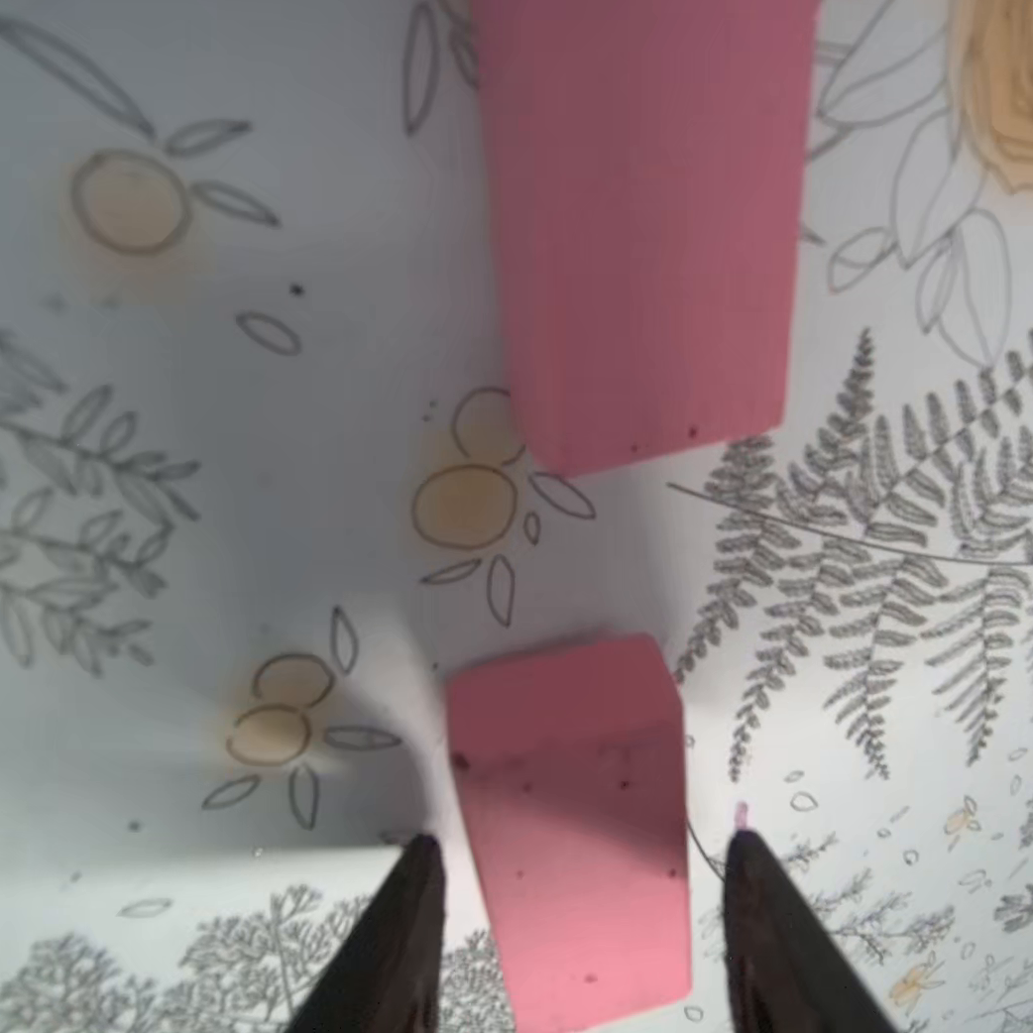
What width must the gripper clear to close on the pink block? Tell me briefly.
The pink block has a width of 3 centimeters.
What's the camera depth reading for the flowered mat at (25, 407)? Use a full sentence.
The distance between the lens and the flowered mat is 6 centimeters.
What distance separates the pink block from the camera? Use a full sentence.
The pink block appears at a camera distance of 9 centimeters.
